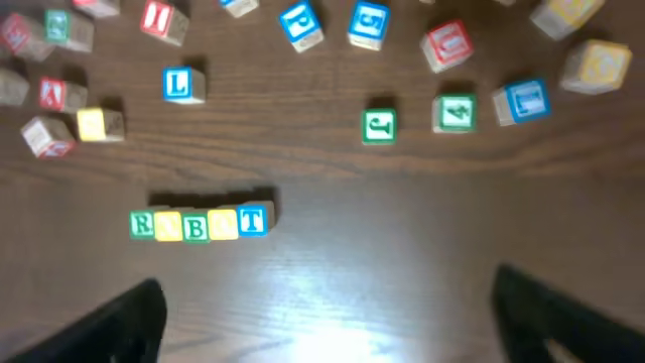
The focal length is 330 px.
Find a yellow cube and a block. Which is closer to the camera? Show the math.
Yellow cube: pixel (102, 129), depth ≈ 34.0 cm
Block: pixel (300, 25), depth ≈ 29.9 cm
Compare the depths: 29.9 < 34.0
Closer to the camera: block
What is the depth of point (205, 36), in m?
0.347
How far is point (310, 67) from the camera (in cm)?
33.2
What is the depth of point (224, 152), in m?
0.354
